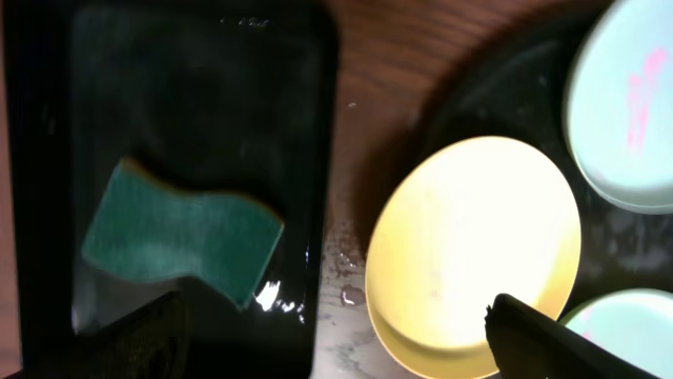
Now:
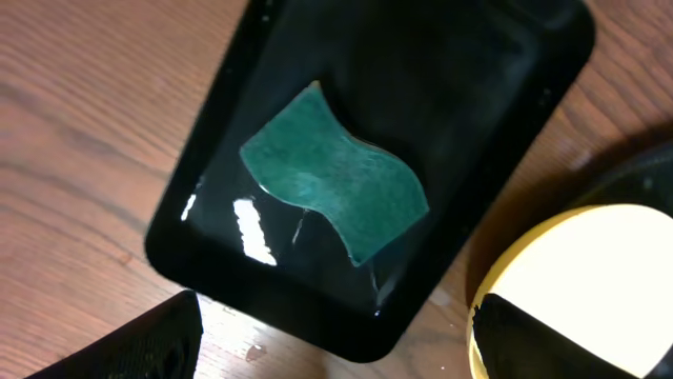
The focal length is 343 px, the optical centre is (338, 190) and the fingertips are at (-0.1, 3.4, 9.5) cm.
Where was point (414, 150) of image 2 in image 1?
[251, 176]
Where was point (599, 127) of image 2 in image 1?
[414, 84]
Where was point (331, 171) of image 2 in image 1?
[171, 235]
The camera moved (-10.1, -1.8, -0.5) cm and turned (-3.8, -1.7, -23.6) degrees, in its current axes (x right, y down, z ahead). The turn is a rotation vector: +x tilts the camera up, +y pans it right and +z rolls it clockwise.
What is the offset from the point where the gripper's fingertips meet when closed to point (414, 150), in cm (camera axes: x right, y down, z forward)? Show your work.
Same point in image 1: (251, 176)
Lens distortion: small
Without the rotation = (251, 176) rotated by (3.8, 1.7, 23.6) degrees = (278, 122)
Parallax in x = 278 - 414 = -136 px
Pixels from centre = 278 - 338 = -60 px
Depth = (focal length × move right - pixels from centre × move ahead) / parallax = (343 × (-10.1) - (-60) × (-0.5)) / (-136) = (-3464.3 - 30) / (-136) = -3494.3 / (-136) = 25.7 cm
Right of the camera = (x - centre x) × depth / focal length = (414 - 338) × 25.7 / 343 = 5.7 cm
Down from the camera = (y - centre y) × depth / focal length = (150 - 190) × 25.7 / 343 = -3.0 cm
Offset = (right, down, depth) - fingertips = (5.7, -3.0, 25.7) - (-0.1, 3.4, 9.5) = (5.8, -6.4, 16.2) cm
Is that point where the fingertips would close? no
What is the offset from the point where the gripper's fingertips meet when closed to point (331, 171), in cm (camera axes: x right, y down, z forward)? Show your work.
Same point in image 1: (171, 235)
Lens distortion: small
Without the rotation = (171, 235) rotated by (3.8, 1.7, 23.6) degrees = (184, 145)
Parallax in x = 184 - 331 = -147 px
Pixels from centre = 184 - 338 = -154 px
Depth = (focal length × move right - pixels from centre × move ahead) / parallax = (343 × (-10.1) - (-154) × (-0.5)) / (-147) = (-3464.3 - 77) / (-147) = -3541.3 / (-147) = 24.1 cm
Right of the camera = (x - centre x) × depth / focal length = (331 - 338) × 24.1 / 343 = -0.5 cm
Down from the camera = (y - centre y) × depth / focal length = (171 - 190) × 24.1 / 343 = -1.3 cm
Offset = (right, down, depth) - fingertips = (-0.5, -1.3, 24.1) - (-0.1, 3.4, 9.5) = (-0.4, -4.7, 14.6) cm
Is that point where the fingertips would close? no
